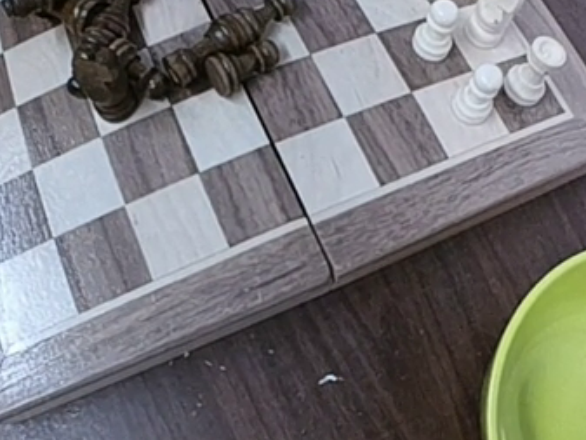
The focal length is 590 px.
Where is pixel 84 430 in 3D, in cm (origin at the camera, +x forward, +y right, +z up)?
(20.9, -8.2, -8.0)

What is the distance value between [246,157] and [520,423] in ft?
0.464

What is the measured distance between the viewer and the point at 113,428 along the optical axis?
0.210 metres

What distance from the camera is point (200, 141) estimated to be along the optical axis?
0.217 m

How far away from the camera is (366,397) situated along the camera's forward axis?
216 mm

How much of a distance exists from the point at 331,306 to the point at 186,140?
8.4 cm

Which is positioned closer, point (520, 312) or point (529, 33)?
point (520, 312)

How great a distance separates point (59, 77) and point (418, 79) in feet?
0.475

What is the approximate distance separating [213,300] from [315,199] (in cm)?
5.1

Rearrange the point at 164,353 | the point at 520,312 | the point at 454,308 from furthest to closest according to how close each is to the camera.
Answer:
1. the point at 454,308
2. the point at 164,353
3. the point at 520,312

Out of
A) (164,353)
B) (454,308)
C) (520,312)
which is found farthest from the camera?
(454,308)

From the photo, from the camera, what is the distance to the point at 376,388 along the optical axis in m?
0.217

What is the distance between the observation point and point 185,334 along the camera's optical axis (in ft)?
0.644

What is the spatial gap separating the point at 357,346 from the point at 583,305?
0.293 ft

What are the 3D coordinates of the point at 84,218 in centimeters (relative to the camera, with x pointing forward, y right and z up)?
(20.8, -7.6, 0.1)

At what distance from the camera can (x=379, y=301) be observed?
22.7 centimetres

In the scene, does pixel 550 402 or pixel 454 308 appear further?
pixel 454 308

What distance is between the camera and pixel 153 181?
212 millimetres

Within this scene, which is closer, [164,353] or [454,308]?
[164,353]

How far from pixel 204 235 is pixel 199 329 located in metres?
0.033

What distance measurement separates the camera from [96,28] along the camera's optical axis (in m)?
0.212

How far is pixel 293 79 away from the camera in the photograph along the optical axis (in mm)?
226

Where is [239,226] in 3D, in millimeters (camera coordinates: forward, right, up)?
(208, -19, -2)
